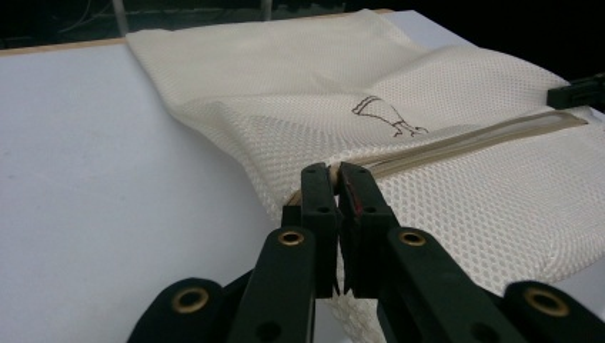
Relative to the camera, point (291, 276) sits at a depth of 6.0 cm.
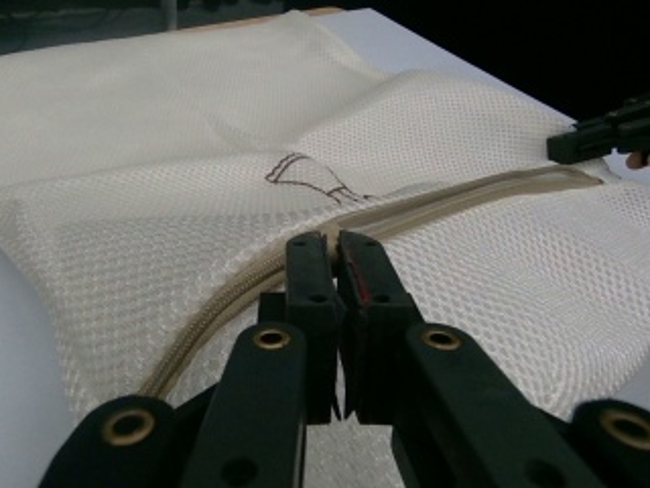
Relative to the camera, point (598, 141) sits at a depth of 31.5 cm.
